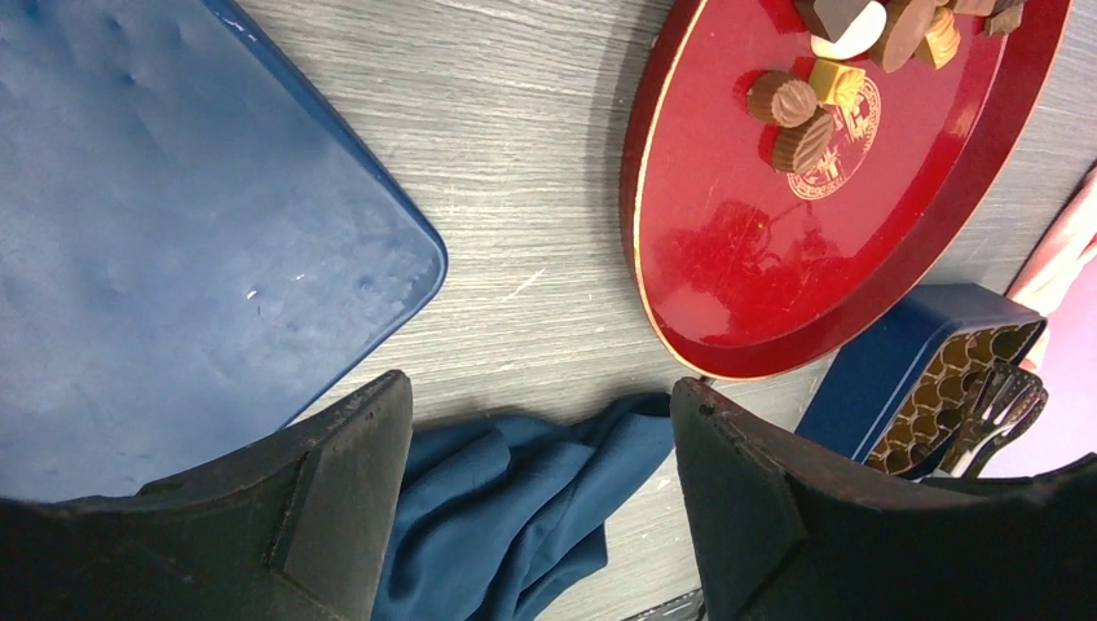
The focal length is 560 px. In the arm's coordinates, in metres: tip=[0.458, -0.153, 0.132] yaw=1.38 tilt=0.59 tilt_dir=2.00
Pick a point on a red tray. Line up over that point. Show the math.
Red tray: at (775, 255)
Where the gripper would land: (423, 244)
Gap right in the picture ≈ 0.222 m
Gap up in the picture ≈ -0.056 m
Picture right, in the arm's axes = (cos(yaw), sin(yaw)) = (cos(1.38), sin(1.38)) = (0.190, 0.982)
Picture up, in the arm's axes = (-sin(yaw), cos(yaw)) = (-0.982, 0.190)
Move = gap right × picture right + gap up × picture up = 0.222 × (0.190, 0.982) + (-0.056) × (-0.982, 0.190) = (0.097, 0.207) m
Target = tip + move = (0.458, -0.153) + (0.097, 0.207) = (0.555, 0.054) m
Distance to move = √(0.097² + 0.207²) = 0.229 m
Lined up before moving (within 0.02 m)? 0.229 ≥ 0.02, so no
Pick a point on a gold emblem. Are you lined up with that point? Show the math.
Gold emblem: at (816, 184)
Where the gripper would land: (423, 244)
Gap right in the picture ≈ 0.239 m
Gap up in the picture ≈ -0.012 m (measured parallel to the ground, though from here the point appears above the landing spot)
Picture right, in the arm's axes = (cos(yaw), sin(yaw)) = (cos(1.38), sin(1.38)) = (0.190, 0.982)
Picture up, in the arm's axes = (-sin(yaw), cos(yaw)) = (-0.982, 0.190)
Move = gap right × picture right + gap up × picture up = 0.239 × (0.190, 0.982) + (-0.012) × (-0.982, 0.190) = (0.057, 0.232) m
Target = tip + move = (0.458, -0.153) + (0.057, 0.232) = (0.515, 0.079) m
Distance to move = √(0.057² + 0.232²) = 0.239 m
Lined up (within 0.02 m)? 0.239 ≥ 0.02, so no
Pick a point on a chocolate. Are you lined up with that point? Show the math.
Chocolate: at (783, 102)
Where the gripper would land: (423, 244)
Gap right in the picture ≈ 0.175 m
Gap up in the picture ≈ 0.042 m
Picture right, in the arm's axes = (cos(yaw), sin(yaw)) = (cos(1.38), sin(1.38)) = (0.190, 0.982)
Picture up, in the arm's axes = (-sin(yaw), cos(yaw)) = (-0.982, 0.190)
Move = gap right × picture right + gap up × picture up = 0.175 × (0.190, 0.982) + 0.042 × (-0.982, 0.190) = (-0.008, 0.180) m
Target = tip + move = (0.458, -0.153) + (-0.008, 0.180) = (0.450, 0.027) m
Distance to move = √((-0.008)² + 0.180²) = 0.180 m
Lined up (within 0.02 m)? 0.180 ≥ 0.02, so no
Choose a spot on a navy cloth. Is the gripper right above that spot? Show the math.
Navy cloth: at (519, 481)
Where the gripper would land: (423, 244)
Gap right in the picture ≈ 0.032 m
Gap up in the picture ≈ -0.138 m
Picture right, in the arm's axes = (cos(yaw), sin(yaw)) = (cos(1.38), sin(1.38)) = (0.190, 0.982)
Picture up, in the arm's axes = (-sin(yaw), cos(yaw)) = (-0.982, 0.190)
Move = gap right × picture right + gap up × picture up = 0.032 × (0.190, 0.982) + (-0.138) × (-0.982, 0.190) = (0.142, 0.005) m
Target = tip + move = (0.458, -0.153) + (0.142, 0.005) = (0.600, -0.148) m
Distance to move = √(0.142² + 0.005²) = 0.142 m
Lined up (within 0.02 m)? 0.142 ≥ 0.02, so no
